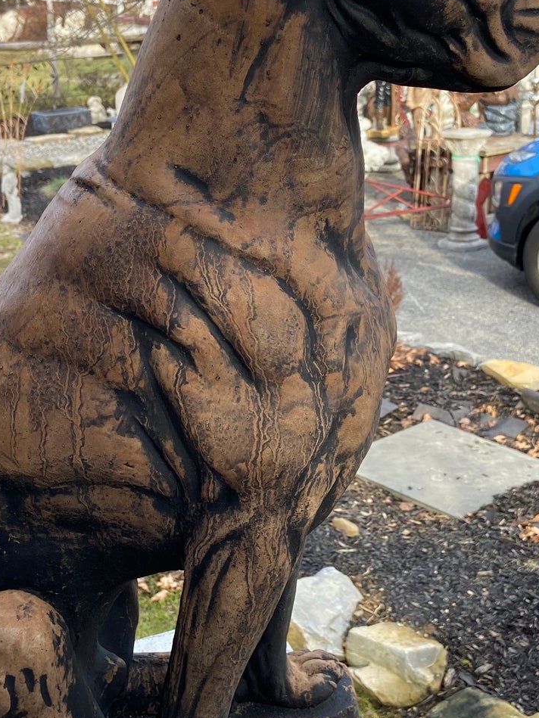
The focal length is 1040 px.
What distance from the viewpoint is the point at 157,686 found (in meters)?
2.14

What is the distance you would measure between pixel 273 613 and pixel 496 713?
185cm

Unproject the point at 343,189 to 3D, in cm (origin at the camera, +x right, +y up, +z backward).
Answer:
(11, 26, -158)

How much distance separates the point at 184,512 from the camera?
1574 millimetres

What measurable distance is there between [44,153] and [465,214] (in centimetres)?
728

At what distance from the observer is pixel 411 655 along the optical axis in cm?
355

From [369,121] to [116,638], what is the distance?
1423cm

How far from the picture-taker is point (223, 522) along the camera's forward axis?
1.54m

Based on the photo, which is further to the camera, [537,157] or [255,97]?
[537,157]

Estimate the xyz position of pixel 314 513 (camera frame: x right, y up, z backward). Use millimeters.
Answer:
(70, -241, -1620)

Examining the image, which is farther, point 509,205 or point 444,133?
point 444,133

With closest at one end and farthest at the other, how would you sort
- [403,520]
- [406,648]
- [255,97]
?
[255,97]
[406,648]
[403,520]

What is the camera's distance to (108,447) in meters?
1.53

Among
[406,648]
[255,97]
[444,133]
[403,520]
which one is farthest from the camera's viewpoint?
[444,133]

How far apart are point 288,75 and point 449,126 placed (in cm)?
1051

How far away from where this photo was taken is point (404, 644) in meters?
3.63

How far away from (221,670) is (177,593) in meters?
2.76

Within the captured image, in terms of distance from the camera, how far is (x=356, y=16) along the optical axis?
1.45m

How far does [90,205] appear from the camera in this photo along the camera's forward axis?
5.12ft

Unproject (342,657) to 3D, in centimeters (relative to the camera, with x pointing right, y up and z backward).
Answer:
(26, -106, -369)

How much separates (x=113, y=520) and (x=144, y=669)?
0.68 metres

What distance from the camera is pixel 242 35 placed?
143cm

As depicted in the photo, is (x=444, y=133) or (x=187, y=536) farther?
(x=444, y=133)
